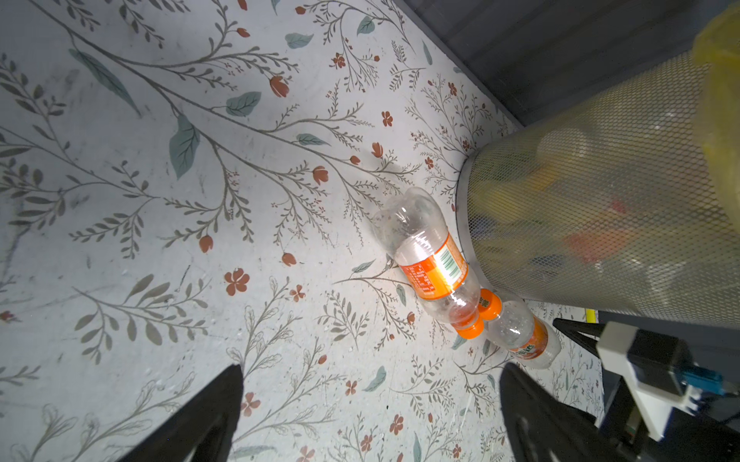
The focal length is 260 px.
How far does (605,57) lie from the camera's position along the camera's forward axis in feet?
1.307

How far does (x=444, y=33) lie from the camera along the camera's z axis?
1.296ft

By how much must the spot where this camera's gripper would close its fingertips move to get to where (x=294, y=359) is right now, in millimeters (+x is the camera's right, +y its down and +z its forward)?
(-58, 42, 107)

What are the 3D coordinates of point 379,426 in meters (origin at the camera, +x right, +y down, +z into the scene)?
(0.008, 0.169, 0.240)

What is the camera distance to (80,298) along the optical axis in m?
0.139

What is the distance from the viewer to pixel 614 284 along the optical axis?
0.771 feet

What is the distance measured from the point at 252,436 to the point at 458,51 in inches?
20.43

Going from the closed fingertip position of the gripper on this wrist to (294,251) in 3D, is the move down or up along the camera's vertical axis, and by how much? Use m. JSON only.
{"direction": "up", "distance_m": 0.035}

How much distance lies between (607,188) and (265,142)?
286mm

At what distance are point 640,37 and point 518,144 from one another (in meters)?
0.269

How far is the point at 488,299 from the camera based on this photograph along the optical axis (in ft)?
0.970

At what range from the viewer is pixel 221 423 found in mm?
82

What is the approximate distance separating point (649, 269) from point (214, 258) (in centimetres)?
33.3

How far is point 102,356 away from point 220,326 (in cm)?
5.7

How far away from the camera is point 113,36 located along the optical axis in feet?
0.517

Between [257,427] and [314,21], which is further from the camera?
[314,21]

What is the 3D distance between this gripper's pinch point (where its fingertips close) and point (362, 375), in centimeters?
15.9

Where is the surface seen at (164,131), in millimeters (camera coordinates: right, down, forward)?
(-133, -61, 168)

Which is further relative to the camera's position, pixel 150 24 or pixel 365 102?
pixel 365 102

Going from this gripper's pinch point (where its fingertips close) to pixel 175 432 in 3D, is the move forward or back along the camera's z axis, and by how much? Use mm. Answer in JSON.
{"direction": "back", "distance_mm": 29}

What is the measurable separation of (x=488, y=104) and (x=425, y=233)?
0.315m

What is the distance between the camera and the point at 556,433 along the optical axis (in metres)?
0.066

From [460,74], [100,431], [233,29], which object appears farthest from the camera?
[460,74]

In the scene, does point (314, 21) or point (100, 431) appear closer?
point (100, 431)

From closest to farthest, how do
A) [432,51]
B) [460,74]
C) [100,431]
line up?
[100,431], [432,51], [460,74]

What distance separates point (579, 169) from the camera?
239 millimetres

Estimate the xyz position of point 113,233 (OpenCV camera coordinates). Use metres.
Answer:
(-0.148, 0.001, 0.149)
